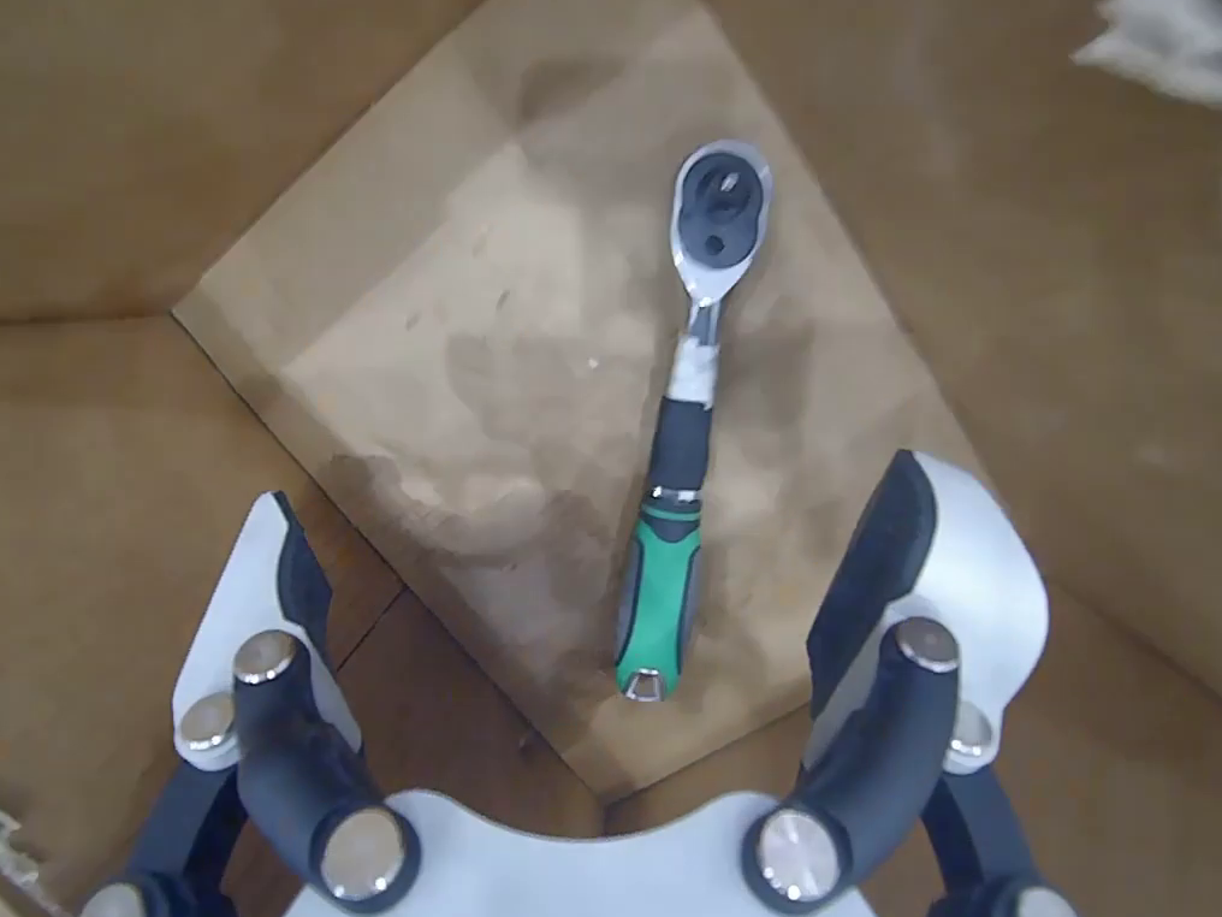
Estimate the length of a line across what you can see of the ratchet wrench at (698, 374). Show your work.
Actual size ≈ 19.9 cm
Edge pixels: (655, 702), (729, 141)
Size in pixels = √((729 - 655)² + (702 - 141)²) = 566 px
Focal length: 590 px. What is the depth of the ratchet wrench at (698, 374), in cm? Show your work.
Depth = focal length × actual size / size in pixels = 590 × 19.9 / 566 = 20.7 cm
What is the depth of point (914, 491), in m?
0.10
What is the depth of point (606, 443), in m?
0.22
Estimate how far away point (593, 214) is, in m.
0.20
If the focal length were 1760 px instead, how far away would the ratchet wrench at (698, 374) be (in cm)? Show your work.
Depth = focal length × actual size / size in pixels = 1760 × 19.9 / 566 = 61.9 cm
